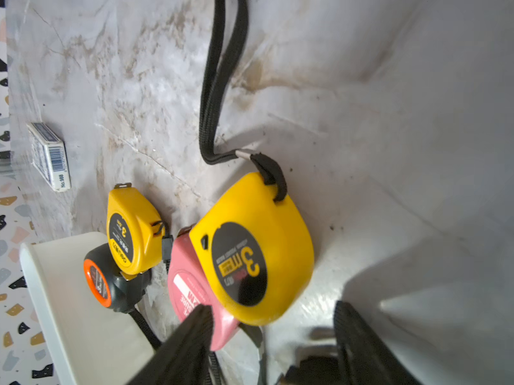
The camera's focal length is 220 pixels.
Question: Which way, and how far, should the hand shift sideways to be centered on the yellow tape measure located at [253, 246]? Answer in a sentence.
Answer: In the left-right direction, the yellow tape measure located at [253, 246] is displaced from the claw by 0.9 centimetres left.

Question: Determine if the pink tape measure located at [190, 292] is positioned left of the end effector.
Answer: Yes

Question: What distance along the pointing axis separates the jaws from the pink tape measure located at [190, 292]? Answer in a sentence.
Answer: The axial distance from the jaws to the pink tape measure located at [190, 292] is 2.9 centimetres.

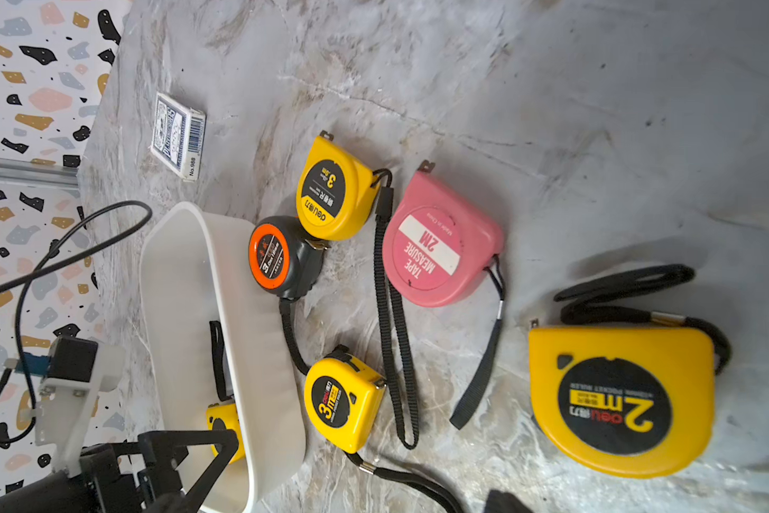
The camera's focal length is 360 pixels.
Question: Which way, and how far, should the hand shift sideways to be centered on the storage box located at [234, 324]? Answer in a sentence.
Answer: In the left-right direction, the storage box located at [234, 324] is displaced from the claw by 7.9 centimetres left.

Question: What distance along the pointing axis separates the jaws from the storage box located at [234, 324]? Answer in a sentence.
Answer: The axial distance from the jaws to the storage box located at [234, 324] is 16.9 centimetres.

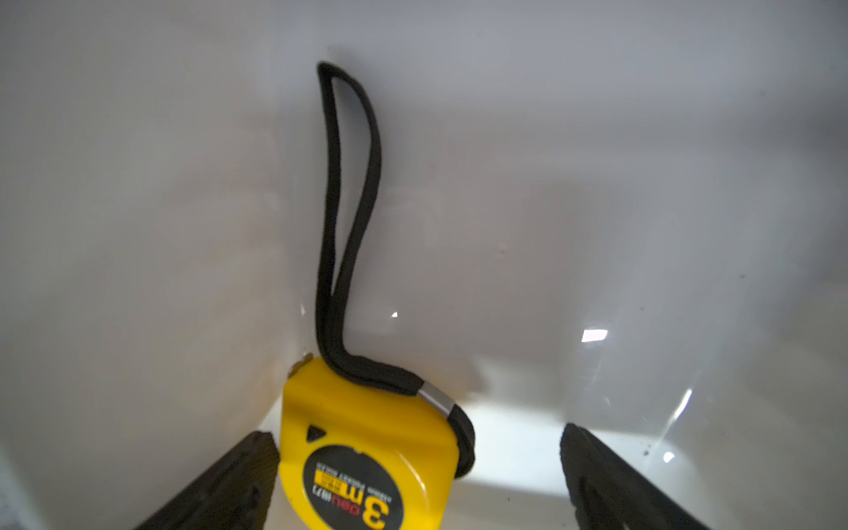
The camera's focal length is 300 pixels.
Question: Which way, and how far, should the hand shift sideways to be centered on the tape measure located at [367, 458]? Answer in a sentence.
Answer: In the left-right direction, the tape measure located at [367, 458] is displaced from the claw by 1.6 centimetres left.

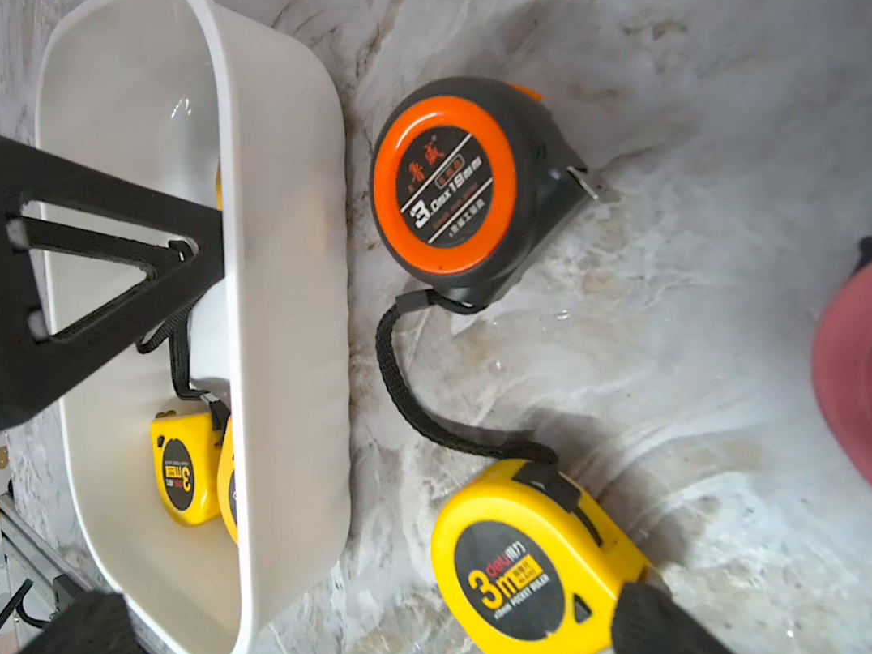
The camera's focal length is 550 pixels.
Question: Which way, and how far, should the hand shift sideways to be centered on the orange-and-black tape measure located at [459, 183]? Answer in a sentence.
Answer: In the left-right direction, the orange-and-black tape measure located at [459, 183] is displaced from the claw by 2.1 centimetres right.

